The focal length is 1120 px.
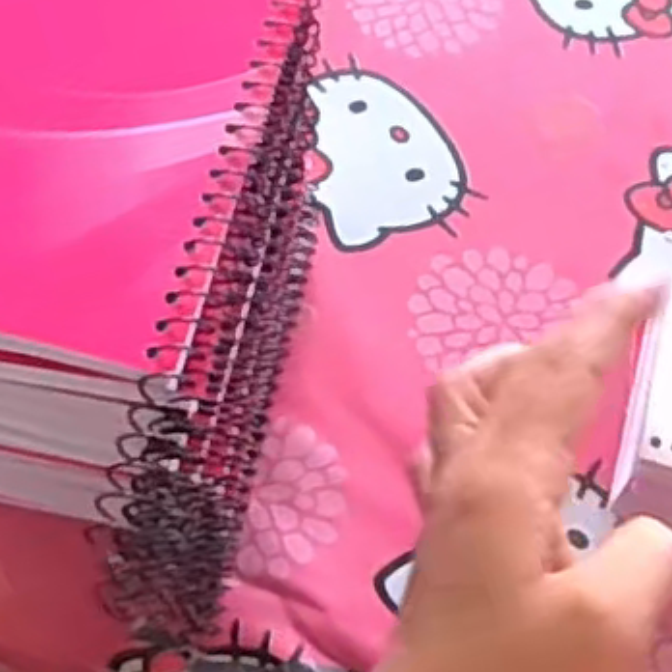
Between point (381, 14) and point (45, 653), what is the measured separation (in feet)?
0.95

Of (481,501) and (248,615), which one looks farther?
(248,615)

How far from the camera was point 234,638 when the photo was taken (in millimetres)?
372

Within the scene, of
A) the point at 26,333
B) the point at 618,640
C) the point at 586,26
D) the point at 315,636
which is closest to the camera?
the point at 26,333

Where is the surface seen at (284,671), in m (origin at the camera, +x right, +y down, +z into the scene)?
(-0.016, 0.109, 0.369)

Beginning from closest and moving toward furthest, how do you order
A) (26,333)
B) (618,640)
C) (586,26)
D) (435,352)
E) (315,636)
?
(26,333) → (618,640) → (315,636) → (435,352) → (586,26)

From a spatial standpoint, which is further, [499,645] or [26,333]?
[499,645]

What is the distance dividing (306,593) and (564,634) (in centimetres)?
13.6

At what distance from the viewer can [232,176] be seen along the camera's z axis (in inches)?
9.85

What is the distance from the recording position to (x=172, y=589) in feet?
1.22

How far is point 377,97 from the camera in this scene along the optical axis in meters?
0.46

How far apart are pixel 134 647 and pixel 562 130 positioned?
26.0 centimetres

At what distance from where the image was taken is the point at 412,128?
457 millimetres

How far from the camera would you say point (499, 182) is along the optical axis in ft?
1.47

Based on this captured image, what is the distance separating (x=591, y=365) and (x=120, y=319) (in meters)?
0.13

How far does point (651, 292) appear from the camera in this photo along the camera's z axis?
30.3cm

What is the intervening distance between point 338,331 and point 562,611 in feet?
0.58

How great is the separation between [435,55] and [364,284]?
116 millimetres

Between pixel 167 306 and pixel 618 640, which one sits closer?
pixel 167 306

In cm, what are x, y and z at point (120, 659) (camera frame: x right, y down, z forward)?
(-7.0, 10.5, 37.1)

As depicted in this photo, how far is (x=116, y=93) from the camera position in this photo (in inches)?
10.15

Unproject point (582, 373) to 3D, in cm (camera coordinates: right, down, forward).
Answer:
(6.5, 1.0, 29.4)

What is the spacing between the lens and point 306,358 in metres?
0.41
